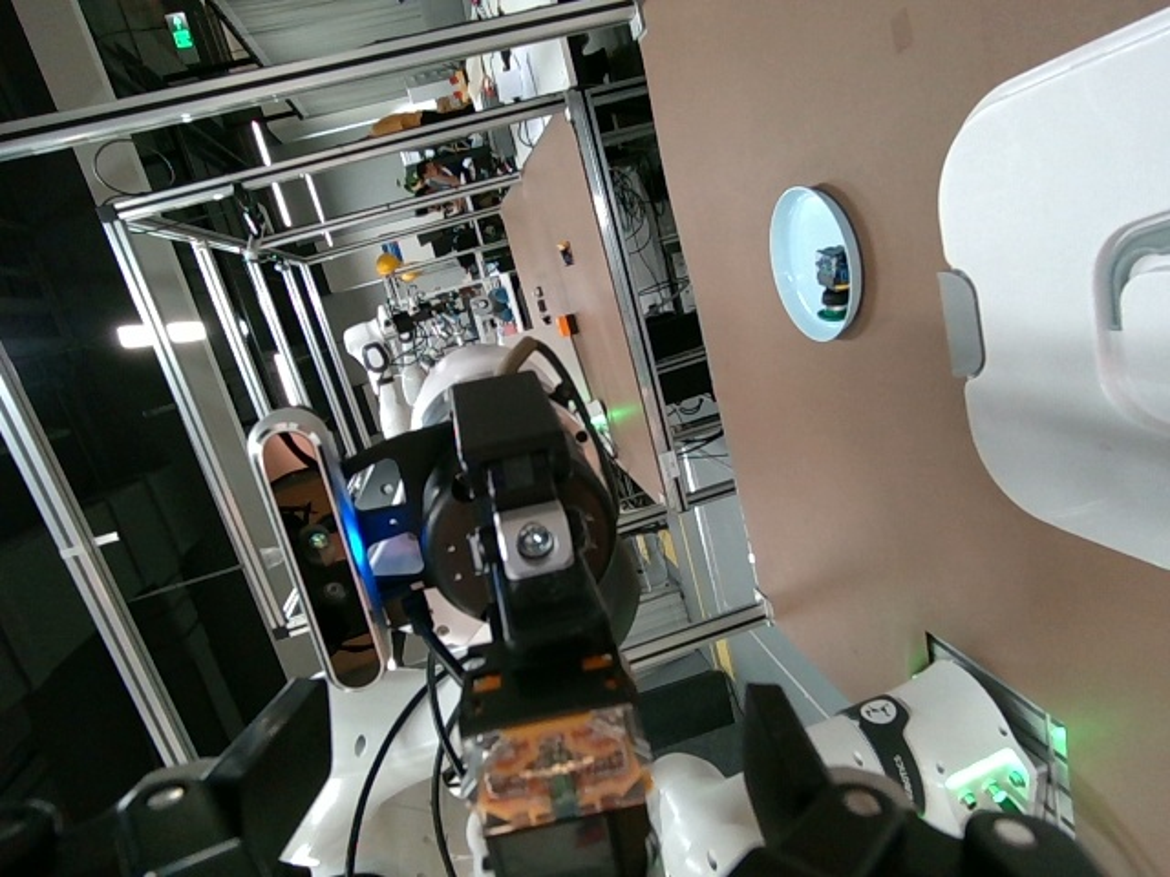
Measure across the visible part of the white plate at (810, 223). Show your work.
Real span ≈ 18.4 cm
Opposite edges: (804, 187), (829, 341)
Span in pixels = √((829 − 804)² + (341 − 187)²) = 156 px
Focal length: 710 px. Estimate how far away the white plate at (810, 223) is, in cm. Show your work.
Distance = focal length × real span ÷ span in pixels = 710 × 18.4 ÷ 156 = 83.7 cm
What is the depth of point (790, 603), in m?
1.343
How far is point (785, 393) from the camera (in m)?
1.077
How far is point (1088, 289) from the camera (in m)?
0.332
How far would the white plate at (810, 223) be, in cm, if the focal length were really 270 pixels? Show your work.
Distance = focal length × real span ÷ span in pixels = 270 × 18.4 ÷ 156 = 31.8 cm
